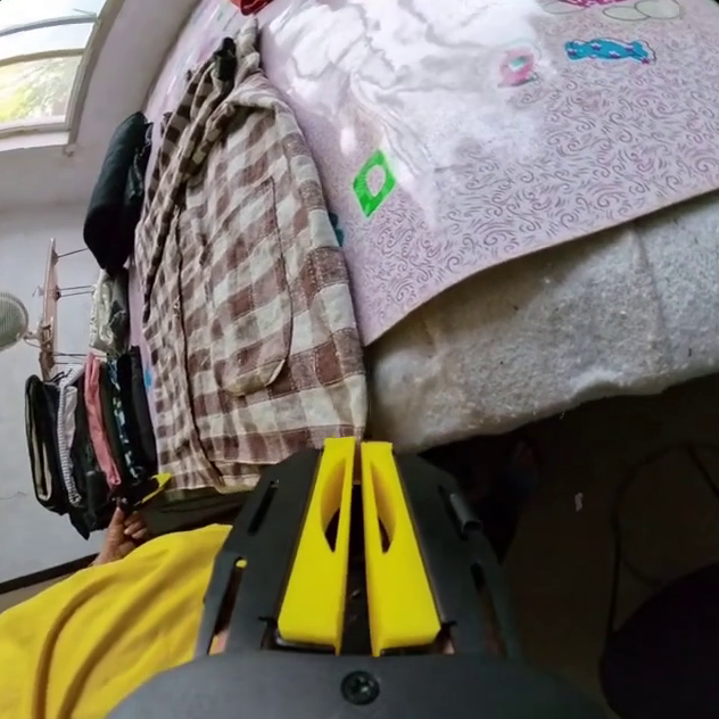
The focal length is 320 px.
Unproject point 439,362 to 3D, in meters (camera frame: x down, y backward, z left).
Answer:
(0.001, -0.161, -0.041)

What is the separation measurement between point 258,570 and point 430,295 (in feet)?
0.434

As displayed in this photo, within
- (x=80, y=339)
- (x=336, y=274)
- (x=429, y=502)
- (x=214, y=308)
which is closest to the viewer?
(x=429, y=502)

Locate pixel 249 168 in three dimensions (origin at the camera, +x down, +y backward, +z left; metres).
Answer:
(-0.209, -0.307, 0.112)

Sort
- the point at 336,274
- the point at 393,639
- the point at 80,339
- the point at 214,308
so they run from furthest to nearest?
the point at 80,339 > the point at 214,308 > the point at 336,274 > the point at 393,639

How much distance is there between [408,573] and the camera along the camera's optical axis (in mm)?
59

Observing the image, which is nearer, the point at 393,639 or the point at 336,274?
the point at 393,639

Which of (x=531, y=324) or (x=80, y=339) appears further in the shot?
(x=80, y=339)

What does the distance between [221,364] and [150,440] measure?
2.280 ft

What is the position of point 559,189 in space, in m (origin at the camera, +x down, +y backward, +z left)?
(-0.078, -0.116, -0.084)

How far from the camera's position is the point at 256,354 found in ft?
0.903

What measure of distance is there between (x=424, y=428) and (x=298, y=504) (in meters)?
0.107

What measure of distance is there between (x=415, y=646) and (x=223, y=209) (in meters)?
0.413

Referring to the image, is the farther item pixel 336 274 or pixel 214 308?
pixel 214 308

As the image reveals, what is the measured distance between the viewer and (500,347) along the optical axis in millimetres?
140

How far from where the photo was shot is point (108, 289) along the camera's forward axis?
1011 millimetres

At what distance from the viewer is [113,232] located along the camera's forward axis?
35.79 inches

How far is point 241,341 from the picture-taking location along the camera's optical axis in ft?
0.967

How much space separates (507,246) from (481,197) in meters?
0.030

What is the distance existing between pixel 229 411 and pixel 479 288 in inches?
11.53

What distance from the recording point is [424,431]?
0.172 meters

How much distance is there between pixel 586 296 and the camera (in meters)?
0.114

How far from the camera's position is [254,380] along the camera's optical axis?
273 mm
